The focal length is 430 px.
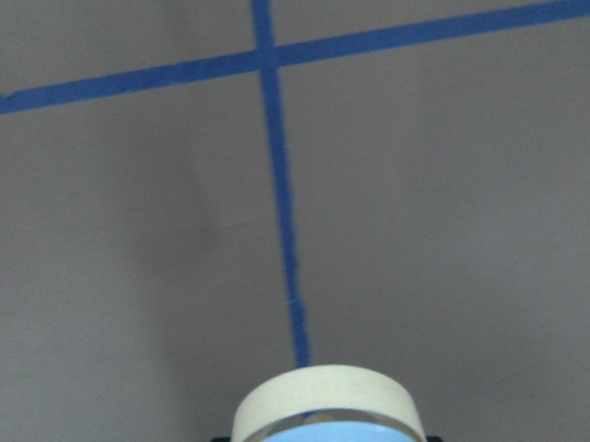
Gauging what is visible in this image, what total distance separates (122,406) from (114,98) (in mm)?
193

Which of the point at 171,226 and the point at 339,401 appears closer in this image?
the point at 339,401

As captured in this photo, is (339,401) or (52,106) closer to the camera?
(339,401)

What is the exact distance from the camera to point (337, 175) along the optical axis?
240mm

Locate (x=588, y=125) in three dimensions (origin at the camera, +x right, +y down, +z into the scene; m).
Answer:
(0.166, -0.055, 0.241)

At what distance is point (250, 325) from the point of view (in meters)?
0.264

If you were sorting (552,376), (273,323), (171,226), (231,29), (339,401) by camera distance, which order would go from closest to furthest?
(339,401) → (231,29) → (171,226) → (273,323) → (552,376)

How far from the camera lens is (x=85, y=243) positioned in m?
0.243

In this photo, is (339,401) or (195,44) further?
(195,44)

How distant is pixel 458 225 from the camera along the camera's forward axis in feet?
0.831

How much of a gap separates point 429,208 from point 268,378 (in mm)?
147

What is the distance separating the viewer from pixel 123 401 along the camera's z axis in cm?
27.5

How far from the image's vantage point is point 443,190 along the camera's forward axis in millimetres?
246

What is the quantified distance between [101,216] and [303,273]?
0.119 m

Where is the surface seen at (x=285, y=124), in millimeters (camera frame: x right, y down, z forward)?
(-5, -53, 230)

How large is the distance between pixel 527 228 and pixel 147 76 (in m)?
0.233

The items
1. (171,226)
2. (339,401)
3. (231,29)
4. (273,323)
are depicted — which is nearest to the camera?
(339,401)

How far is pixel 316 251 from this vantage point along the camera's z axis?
0.829 feet

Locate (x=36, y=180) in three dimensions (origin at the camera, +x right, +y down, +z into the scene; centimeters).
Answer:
(-14.0, -2.3, 23.1)

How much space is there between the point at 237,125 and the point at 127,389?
0.182 metres

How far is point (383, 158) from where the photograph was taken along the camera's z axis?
0.784 feet

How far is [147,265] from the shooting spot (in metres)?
0.249

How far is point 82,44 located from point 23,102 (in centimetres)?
4.4
